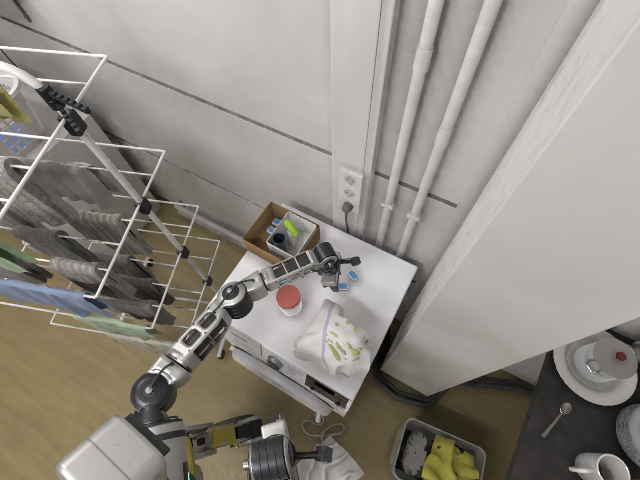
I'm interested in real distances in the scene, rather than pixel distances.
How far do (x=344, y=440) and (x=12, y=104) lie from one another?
1.883m

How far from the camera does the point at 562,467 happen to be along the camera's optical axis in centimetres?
102.1

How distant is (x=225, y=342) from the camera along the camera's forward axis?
2090 millimetres

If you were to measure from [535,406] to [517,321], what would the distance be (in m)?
0.517

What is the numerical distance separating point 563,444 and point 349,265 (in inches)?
32.63

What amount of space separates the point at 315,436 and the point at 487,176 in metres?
1.551

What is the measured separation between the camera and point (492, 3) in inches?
22.53

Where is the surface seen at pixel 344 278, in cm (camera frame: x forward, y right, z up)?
(133.7, 9.0, -14.1)

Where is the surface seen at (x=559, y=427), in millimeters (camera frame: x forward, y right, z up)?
(1067, 701, -548)

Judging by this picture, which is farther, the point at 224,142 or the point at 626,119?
the point at 224,142

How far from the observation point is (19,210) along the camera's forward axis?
35.75 inches

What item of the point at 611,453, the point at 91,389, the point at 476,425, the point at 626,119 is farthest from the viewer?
the point at 91,389

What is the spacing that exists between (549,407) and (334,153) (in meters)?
0.997

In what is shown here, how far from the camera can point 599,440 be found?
1.048m

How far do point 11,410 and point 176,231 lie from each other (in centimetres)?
129.3

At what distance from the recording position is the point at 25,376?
2044 mm

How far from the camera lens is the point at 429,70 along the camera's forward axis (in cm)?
75.8

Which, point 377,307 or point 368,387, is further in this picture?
point 368,387

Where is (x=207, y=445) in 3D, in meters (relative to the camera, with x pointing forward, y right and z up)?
(1.234, -0.381, -0.696)

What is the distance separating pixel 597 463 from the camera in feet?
3.066

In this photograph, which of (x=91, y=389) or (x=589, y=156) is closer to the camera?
(x=589, y=156)

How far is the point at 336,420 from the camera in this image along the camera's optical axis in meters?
1.883

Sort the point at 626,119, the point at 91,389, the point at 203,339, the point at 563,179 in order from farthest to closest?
the point at 91,389
the point at 203,339
the point at 563,179
the point at 626,119
